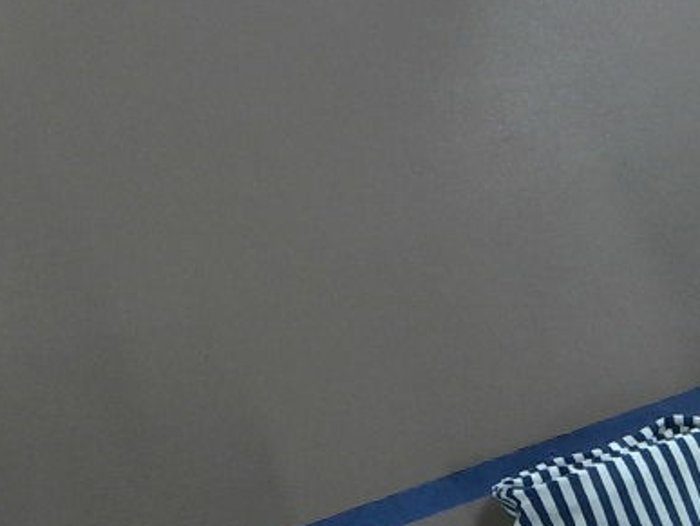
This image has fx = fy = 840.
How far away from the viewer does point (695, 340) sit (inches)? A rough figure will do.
11 inches
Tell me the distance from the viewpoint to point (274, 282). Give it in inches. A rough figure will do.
11 inches
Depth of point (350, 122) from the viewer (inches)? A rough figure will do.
12 inches
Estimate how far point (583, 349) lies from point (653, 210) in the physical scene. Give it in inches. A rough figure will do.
2 inches
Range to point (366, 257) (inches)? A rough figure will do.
12 inches
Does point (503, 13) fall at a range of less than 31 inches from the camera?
yes
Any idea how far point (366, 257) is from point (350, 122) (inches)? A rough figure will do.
2 inches
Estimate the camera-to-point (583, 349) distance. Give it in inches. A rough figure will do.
11 inches
